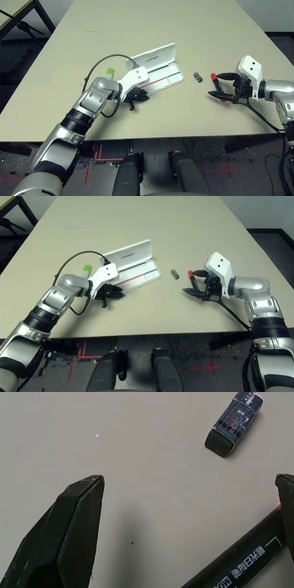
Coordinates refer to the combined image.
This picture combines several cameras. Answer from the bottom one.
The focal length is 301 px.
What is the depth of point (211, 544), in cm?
15.2
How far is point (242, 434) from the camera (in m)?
0.174
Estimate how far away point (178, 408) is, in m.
0.182
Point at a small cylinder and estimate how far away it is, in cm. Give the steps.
Pixel: (238, 566)
Opposite edges: (224, 552), (248, 581)
Size in the image = sqrt((248 - 224)^2 + (581 - 552)^2) = 38 px
Actual size: about 1.7 cm
Distance from the camera = focal length * actual size / size in the image = 301 * 1.7 / 38 = 13.5 cm
